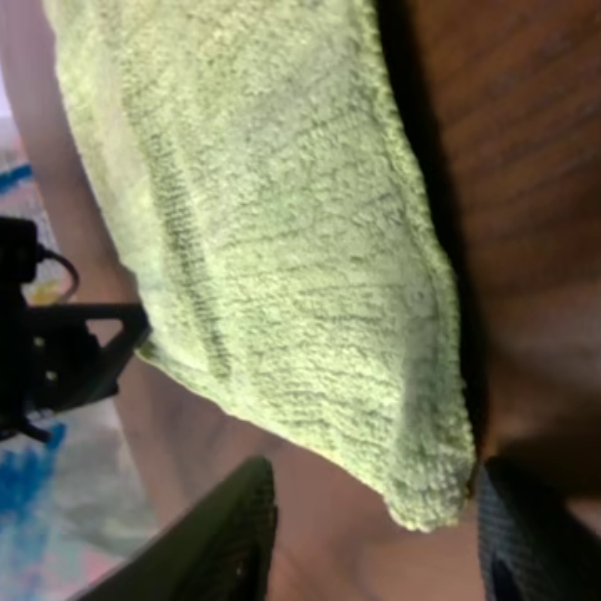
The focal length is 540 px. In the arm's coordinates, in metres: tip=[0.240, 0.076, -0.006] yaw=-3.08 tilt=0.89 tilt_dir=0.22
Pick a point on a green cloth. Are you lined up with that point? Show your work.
Green cloth: pixel (254, 172)
Where the gripper would land if lowered vertically: (410, 474)
Error right in the picture ≈ -0.063 m
Error up in the picture ≈ 0.040 m
Picture right, in the arm's axes = (cos(yaw), sin(yaw)) = (cos(-3.08), sin(-3.08)) = (-0.998, -0.062)
Picture up, in the arm's axes = (-sin(yaw), cos(yaw)) = (0.062, -0.998)
Move = error right × picture right + error up × picture up = -0.063 × (-0.998, -0.062) + 0.040 × (0.062, -0.998) = (0.065, -0.036) m
Goal = tip + move = (0.240, 0.076) + (0.065, -0.036) = (0.305, 0.040) m
Length of the move = √(0.065² + (-0.036)²) = 0.074 m
Lined up (within 0.02 m)? 0.074 ≥ 0.02, so no
